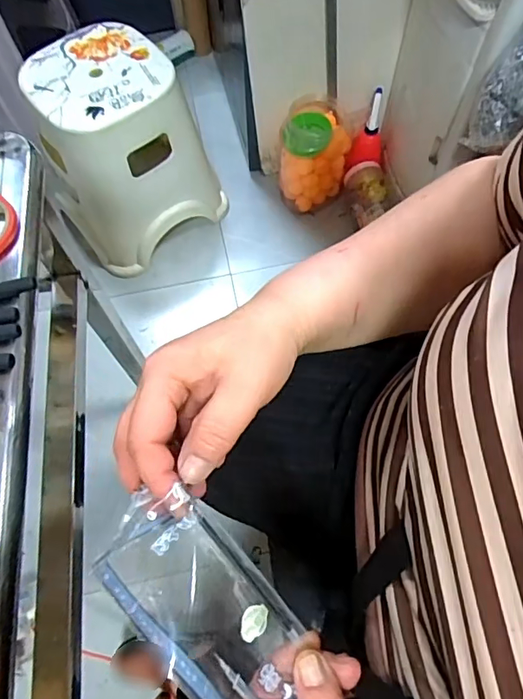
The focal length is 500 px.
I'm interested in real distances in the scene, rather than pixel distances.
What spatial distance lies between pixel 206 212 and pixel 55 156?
1.132 ft

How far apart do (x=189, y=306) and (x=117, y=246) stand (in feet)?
0.681

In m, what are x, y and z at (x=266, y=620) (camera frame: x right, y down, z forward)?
(0.002, 0.132, 0.242)

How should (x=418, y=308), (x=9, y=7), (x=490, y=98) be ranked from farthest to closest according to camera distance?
(x=9, y=7), (x=490, y=98), (x=418, y=308)

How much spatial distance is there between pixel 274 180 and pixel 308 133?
0.235 metres

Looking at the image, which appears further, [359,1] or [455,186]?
[359,1]

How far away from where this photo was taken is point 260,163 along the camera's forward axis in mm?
1260

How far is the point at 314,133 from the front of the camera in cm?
105.7

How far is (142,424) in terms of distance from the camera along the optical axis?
0.239 meters

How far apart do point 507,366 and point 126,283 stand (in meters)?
1.064

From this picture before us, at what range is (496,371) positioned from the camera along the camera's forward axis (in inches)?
7.24

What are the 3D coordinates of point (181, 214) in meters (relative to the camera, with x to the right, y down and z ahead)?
(-0.183, -0.308, 1.137)

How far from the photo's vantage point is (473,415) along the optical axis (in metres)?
0.189

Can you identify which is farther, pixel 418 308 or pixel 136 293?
pixel 136 293

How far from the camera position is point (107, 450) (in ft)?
3.159

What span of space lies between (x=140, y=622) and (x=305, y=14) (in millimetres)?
1134

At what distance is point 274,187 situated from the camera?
1.293 m

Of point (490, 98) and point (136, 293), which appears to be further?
point (136, 293)

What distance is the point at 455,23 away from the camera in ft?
2.502

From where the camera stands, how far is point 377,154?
1.184 meters

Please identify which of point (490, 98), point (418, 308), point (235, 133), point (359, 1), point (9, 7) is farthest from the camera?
point (9, 7)

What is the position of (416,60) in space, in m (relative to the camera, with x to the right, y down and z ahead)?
(0.304, -0.564, 0.971)

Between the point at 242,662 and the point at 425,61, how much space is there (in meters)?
1.070
